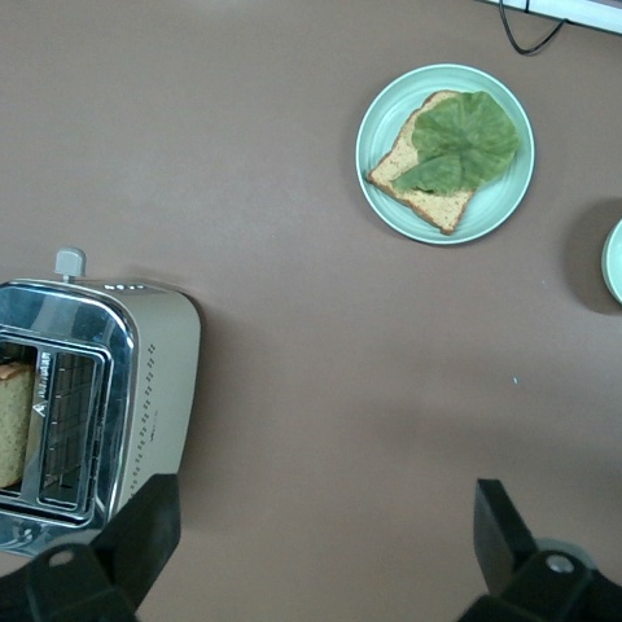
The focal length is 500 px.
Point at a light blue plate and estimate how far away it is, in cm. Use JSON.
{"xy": [498, 200], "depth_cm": 57.6}
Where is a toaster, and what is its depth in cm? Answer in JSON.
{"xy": [112, 346], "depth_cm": 43.4}
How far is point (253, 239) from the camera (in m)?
0.60
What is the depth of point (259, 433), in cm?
61.4
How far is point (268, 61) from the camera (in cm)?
58.7
